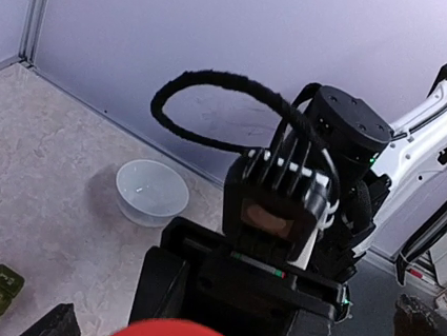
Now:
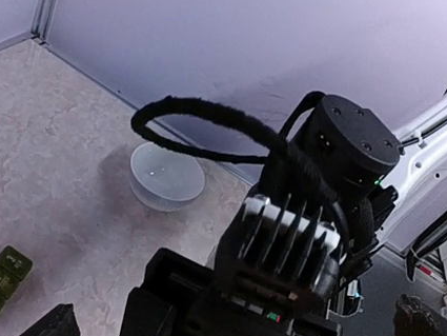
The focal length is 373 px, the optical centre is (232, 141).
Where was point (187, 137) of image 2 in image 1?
[173, 153]
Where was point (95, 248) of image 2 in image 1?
[84, 264]
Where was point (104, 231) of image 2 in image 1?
[93, 247]
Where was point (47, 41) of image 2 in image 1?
[35, 64]
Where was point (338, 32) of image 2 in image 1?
[314, 44]
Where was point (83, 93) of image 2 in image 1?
[70, 114]
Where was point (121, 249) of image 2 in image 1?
[110, 264]
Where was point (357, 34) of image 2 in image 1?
[333, 45]
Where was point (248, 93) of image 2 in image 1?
[230, 108]
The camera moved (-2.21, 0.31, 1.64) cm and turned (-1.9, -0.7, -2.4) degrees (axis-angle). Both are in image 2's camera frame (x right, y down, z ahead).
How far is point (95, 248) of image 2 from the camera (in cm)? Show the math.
Match in image 1: (84, 264)
Lens distortion: too large to triangulate
Estimated depth: about 46.8 cm
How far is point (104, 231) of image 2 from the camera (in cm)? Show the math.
Match in image 1: (93, 247)
Lens distortion: too large to triangulate
Estimated depth: about 49.6 cm
